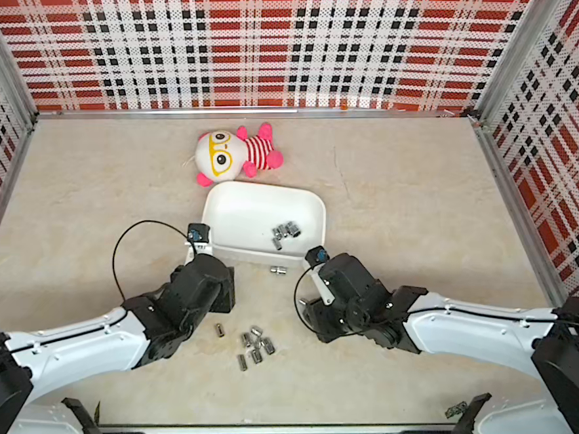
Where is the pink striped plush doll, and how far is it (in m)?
(221, 155), 1.053 m
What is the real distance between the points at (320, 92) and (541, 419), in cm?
88.6
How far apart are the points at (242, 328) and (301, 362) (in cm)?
12.0
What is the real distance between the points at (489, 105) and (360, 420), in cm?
83.5
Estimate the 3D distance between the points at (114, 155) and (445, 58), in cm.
83.7
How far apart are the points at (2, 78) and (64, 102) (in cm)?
16.9
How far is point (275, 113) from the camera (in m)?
1.316
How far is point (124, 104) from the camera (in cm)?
127.3
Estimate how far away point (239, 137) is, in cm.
110.2
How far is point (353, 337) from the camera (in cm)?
87.7
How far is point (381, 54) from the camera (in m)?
1.169
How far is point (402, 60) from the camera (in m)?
1.179
